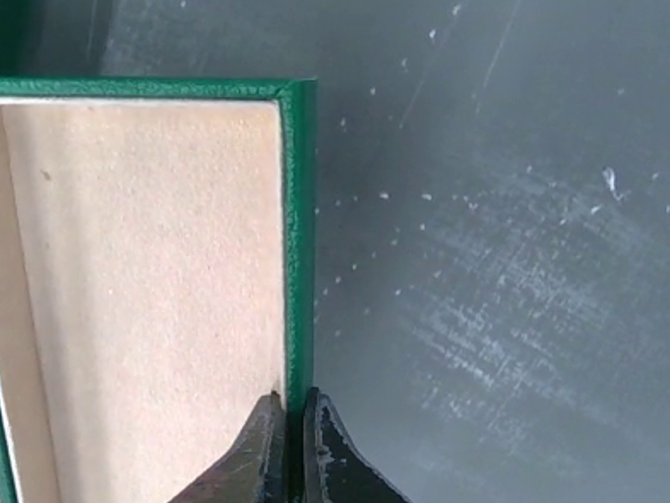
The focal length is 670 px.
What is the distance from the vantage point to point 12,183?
141 millimetres

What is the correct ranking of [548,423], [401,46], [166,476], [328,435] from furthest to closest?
[548,423]
[401,46]
[166,476]
[328,435]

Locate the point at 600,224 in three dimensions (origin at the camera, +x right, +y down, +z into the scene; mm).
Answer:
(97, -10, 249)

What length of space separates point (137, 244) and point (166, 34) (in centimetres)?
13.7

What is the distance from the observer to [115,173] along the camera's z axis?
0.14m

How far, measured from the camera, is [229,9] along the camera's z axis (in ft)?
0.82

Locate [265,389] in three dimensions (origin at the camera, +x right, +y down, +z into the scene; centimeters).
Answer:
(-1.6, 3.2, 15.0)

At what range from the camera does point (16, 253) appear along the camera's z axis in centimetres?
14.2

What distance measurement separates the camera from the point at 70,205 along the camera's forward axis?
0.14m

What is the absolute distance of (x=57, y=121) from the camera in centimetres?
13.7

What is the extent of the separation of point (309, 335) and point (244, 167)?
0.04 metres

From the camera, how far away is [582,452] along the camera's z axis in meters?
0.27

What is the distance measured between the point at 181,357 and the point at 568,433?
7.17 inches

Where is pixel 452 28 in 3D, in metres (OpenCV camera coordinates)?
(0.041, -0.077, 0.241)

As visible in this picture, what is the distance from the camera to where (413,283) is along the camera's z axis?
0.26 m

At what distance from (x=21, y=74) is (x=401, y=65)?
14.8 cm

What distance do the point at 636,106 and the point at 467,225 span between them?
2.75 inches

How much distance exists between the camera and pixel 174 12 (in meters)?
0.25

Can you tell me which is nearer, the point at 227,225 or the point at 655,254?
the point at 227,225

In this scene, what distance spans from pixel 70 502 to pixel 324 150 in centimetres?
15.2

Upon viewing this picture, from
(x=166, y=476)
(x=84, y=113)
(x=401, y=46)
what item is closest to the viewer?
(x=84, y=113)

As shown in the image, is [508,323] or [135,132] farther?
[508,323]

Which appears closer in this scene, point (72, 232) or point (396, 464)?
point (72, 232)
